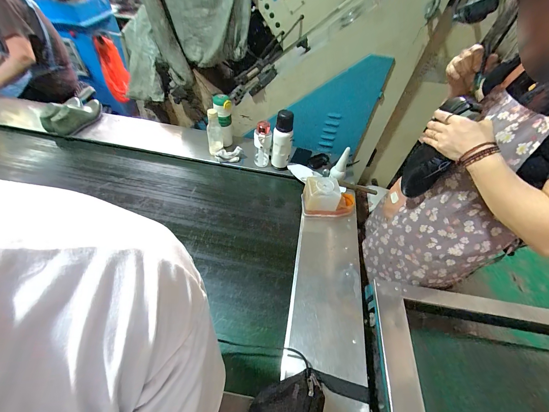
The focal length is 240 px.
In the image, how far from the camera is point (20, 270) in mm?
131

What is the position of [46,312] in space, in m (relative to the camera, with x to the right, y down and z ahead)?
(-0.130, 0.061, 0.135)

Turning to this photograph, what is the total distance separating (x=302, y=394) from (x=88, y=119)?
4.515 feet

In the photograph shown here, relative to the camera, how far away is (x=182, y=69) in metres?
1.169

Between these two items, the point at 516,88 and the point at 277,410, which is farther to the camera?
the point at 516,88

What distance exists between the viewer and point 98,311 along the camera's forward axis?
0.483 feet

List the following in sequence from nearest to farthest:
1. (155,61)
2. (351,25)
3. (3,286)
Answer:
(3,286)
(351,25)
(155,61)

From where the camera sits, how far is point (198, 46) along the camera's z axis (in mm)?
1230

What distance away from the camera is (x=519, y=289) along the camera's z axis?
1.705m

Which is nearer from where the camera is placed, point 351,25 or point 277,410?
point 277,410

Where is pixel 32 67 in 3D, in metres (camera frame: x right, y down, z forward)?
(-1.336, -0.765, 1.309)

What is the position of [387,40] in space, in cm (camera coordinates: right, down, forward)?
(55.7, -81.7, 117.1)

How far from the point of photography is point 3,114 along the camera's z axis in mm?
1195

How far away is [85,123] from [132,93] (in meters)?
0.349

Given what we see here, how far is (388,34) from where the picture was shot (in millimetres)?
1132

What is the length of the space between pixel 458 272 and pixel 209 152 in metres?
1.005

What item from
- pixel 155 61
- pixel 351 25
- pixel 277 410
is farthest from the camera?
pixel 155 61

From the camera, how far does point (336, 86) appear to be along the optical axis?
104.6 centimetres

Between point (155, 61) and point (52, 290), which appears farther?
point (155, 61)

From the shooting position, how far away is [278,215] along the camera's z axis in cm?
93.3

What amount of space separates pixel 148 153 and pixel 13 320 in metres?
1.091

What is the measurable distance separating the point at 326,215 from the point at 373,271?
262 millimetres

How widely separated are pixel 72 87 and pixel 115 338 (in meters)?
1.838
